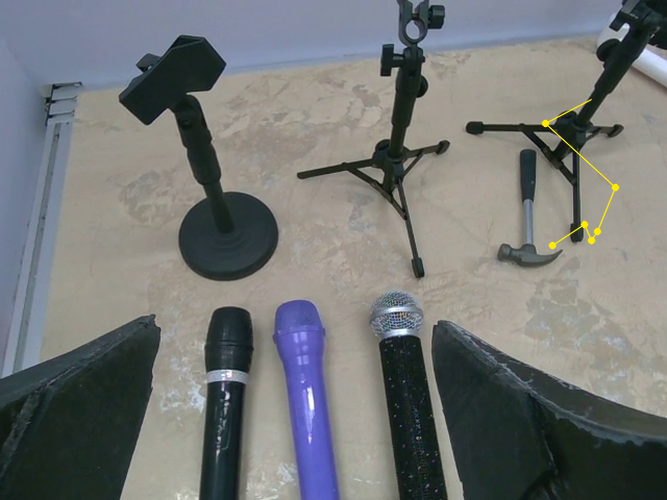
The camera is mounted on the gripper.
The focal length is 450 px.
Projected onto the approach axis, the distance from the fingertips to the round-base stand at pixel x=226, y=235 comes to 10 inches.
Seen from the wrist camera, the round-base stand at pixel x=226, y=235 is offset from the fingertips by 4 inches to the left.
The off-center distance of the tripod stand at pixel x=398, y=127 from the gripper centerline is 3 inches to the right.
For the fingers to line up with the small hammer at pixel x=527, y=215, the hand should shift 10 inches to the right.
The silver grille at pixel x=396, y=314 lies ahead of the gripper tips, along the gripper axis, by 6 inches.
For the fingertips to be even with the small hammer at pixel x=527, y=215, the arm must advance 11 inches.
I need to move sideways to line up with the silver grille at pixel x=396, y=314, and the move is 3 inches to the right.
